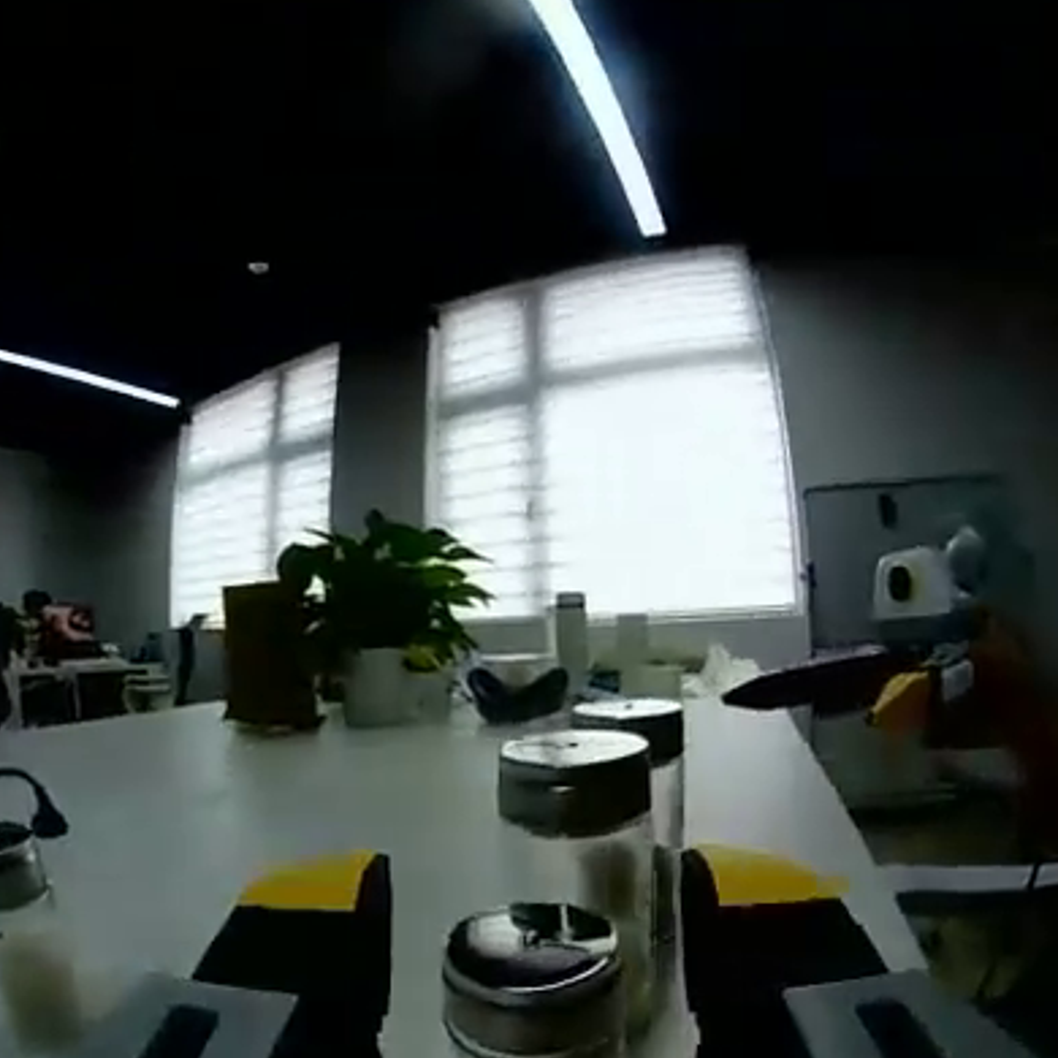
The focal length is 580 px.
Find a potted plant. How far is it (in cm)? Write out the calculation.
Position in the image: (381, 595)
Endpoints: (309, 647), (470, 582)
Span in pixels = √((470 - 309)² + (647 - 582)²) = 174 px
True span ≈ 30.4 cm
Depth = focal length · true span / span in pixels = 580 · 30.4 / 174 = 101.3 cm
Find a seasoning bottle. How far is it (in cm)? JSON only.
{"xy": [533, 969], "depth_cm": 11.0}
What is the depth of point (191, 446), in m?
3.75
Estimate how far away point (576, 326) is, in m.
2.61
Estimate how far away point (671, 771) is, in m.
0.26
